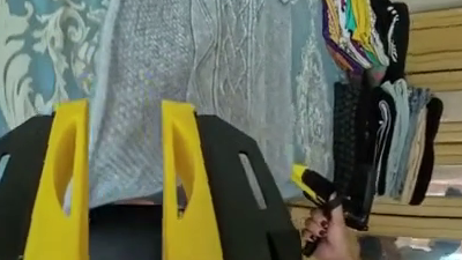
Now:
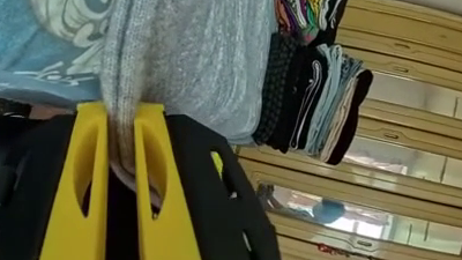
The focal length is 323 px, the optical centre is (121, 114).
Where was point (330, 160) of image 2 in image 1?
[412, 199]
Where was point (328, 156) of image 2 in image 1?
[410, 196]
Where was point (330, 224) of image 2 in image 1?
out of view
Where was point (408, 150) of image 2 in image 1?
out of view
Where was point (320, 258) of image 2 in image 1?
out of view
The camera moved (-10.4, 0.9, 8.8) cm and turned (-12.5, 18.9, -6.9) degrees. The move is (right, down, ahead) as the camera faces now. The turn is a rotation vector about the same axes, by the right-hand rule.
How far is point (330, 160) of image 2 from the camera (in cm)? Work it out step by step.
Match in image 1: (412, 199)
Lens distortion: too large to triangulate
Estimated depth ≈ 87.2 cm
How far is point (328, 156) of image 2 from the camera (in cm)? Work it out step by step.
Match in image 1: (410, 196)
Lens distortion: too large to triangulate
Estimated depth ≈ 87.5 cm
